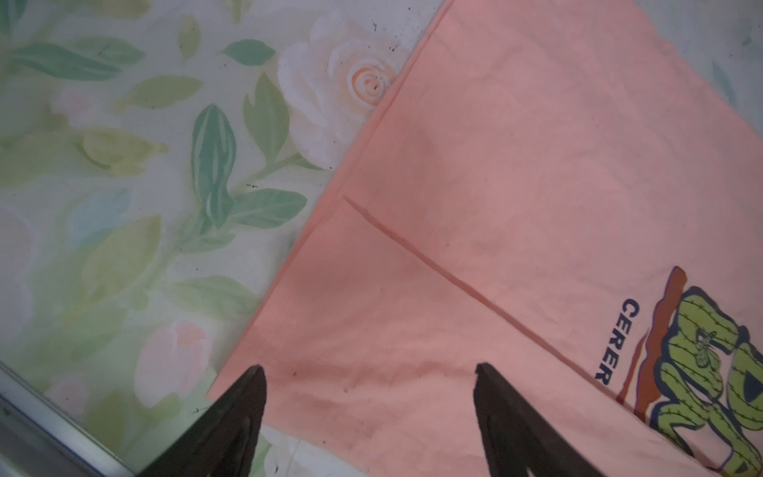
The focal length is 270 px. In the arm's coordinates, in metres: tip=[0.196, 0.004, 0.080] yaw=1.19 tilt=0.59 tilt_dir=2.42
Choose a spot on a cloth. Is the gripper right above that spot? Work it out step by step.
Cloth: at (544, 194)
Spot straight below the gripper: (344, 332)
Gap right in the image ≈ 0.149 m
Gap up in the image ≈ 0.085 m
Image right, in the arm's axes = (cos(yaw), sin(yaw)) = (cos(1.19), sin(1.19)) = (0.372, 0.928)
Image up, in the arm's axes = (-sin(yaw), cos(yaw)) = (-0.928, 0.372)
Move = gap right * image right + gap up * image up = 0.149 * (0.372, 0.928) + 0.085 * (-0.928, 0.372) = (-0.023, 0.170) m
Goal = tip + move = (0.196, 0.004) + (-0.023, 0.170) = (0.173, 0.174) m
Distance to move = sqrt((-0.023)^2 + 0.170^2) = 0.172 m
Lined up (within 0.02 m)? 0.172 >= 0.02, so no
